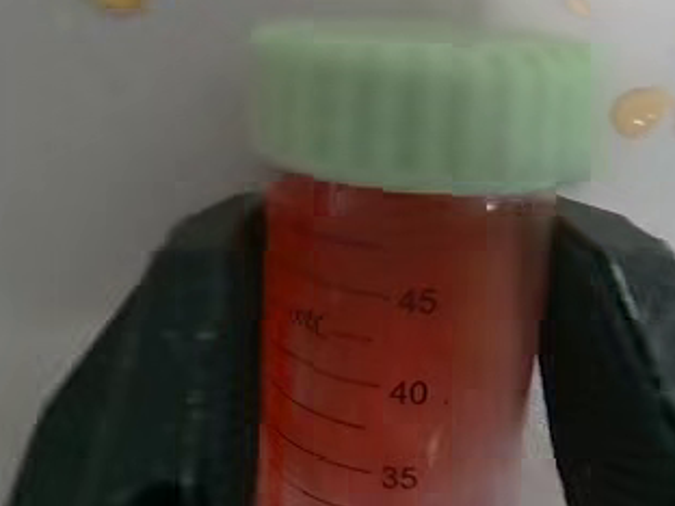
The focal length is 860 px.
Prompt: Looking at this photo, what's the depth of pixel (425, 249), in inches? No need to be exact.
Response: About 3 in from the camera.

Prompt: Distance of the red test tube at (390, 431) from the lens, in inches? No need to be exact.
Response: Around 4 in.

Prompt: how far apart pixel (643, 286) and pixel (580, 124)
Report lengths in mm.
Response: Around 18 mm, point to point.

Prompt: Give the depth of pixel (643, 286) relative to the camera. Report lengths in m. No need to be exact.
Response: 0.08 m from the camera.

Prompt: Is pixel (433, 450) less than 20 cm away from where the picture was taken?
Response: yes

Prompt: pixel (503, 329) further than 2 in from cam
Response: yes

